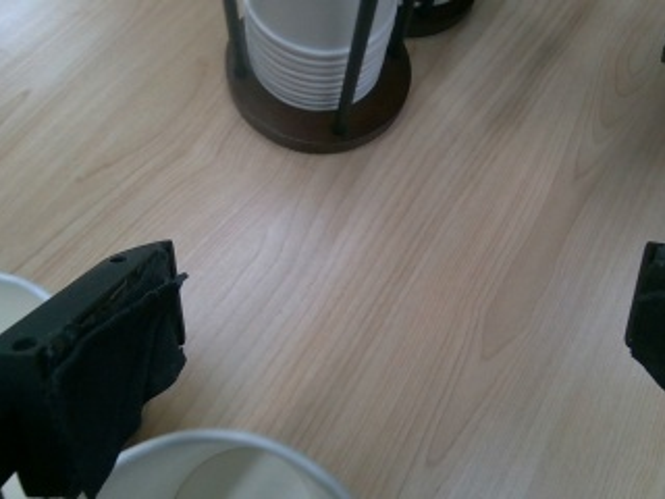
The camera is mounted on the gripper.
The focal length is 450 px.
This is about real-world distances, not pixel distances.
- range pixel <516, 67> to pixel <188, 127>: 20.8 cm
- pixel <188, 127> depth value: 25.4 cm
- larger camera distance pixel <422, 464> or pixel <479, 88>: pixel <479, 88>
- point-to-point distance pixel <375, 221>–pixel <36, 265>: 16.9 cm
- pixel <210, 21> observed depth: 27.7 cm
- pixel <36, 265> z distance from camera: 22.4 cm
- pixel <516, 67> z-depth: 28.7 cm
